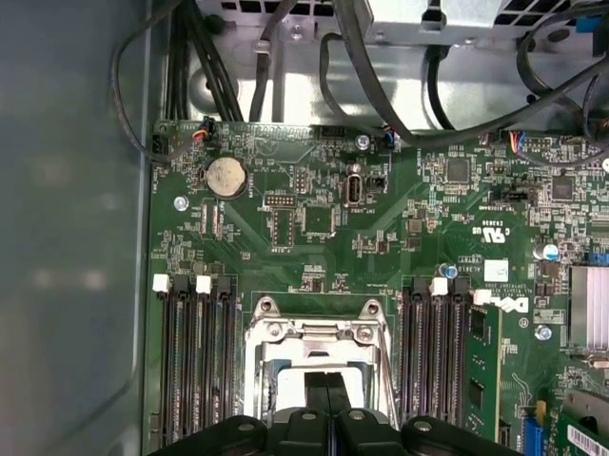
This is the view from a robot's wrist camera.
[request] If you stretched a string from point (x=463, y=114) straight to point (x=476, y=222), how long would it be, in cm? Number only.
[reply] 6.4
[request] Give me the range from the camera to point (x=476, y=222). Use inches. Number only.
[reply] 7.9
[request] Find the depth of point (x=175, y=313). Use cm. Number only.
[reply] 19.2
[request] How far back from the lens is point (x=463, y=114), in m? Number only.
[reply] 0.216
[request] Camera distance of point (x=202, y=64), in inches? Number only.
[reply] 8.2
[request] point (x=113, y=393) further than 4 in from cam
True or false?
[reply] true
